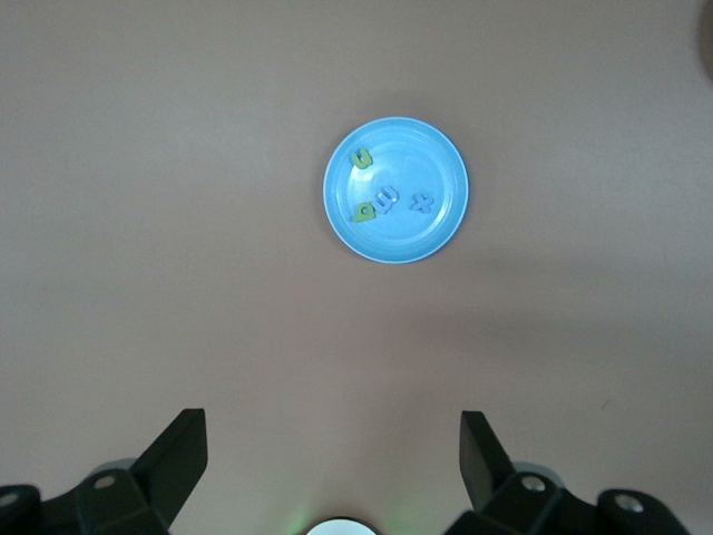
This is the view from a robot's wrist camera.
Operator: what depth is the point at 691,246 at
Answer in meters. Number only.
Robot: 0.616
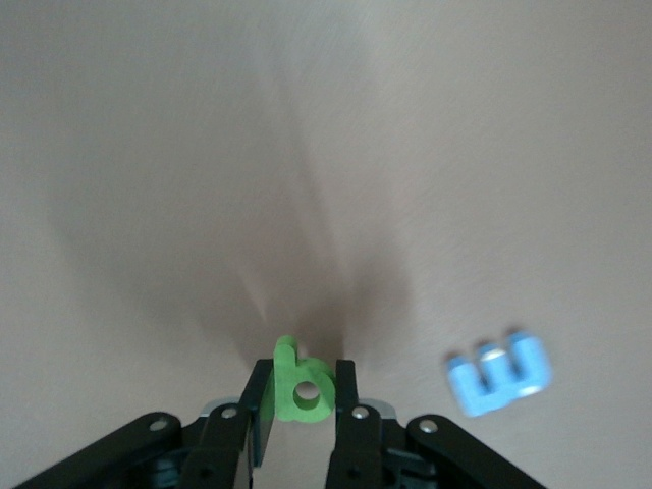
Operator: what depth is the point at 178,446 at
Answer in meters. Number only.
Robot: 0.108
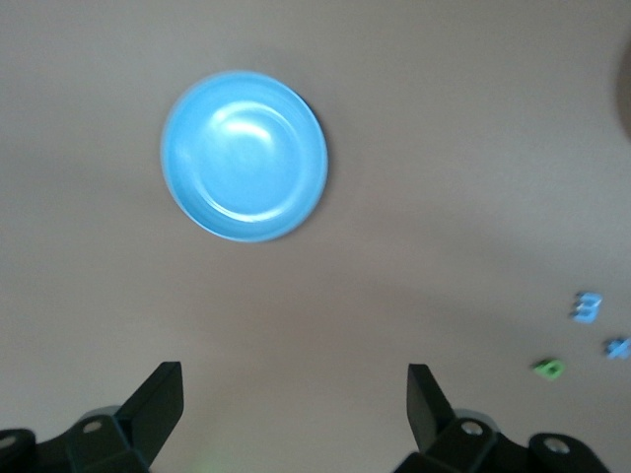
Operator: what depth is the point at 35,320 at
Answer in meters. Number only.
Robot: 0.557
